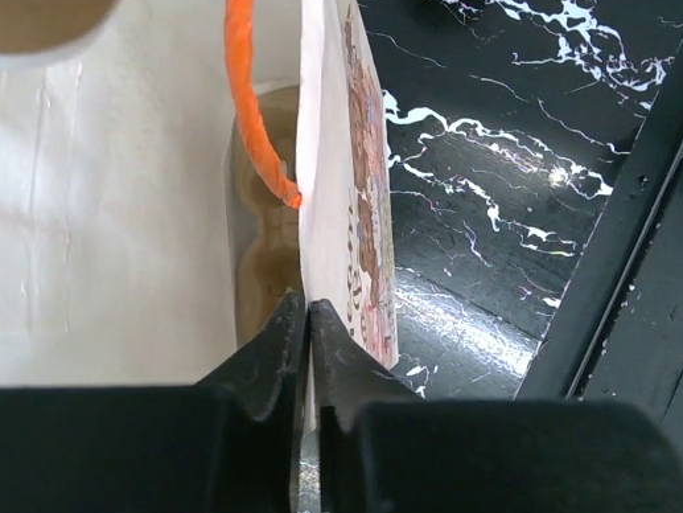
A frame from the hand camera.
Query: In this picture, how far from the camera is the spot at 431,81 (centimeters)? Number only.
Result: 44.7
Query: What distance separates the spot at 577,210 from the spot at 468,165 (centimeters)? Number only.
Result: 9.7
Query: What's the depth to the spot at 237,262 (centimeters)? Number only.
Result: 41.1
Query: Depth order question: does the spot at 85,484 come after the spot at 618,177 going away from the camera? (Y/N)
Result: N
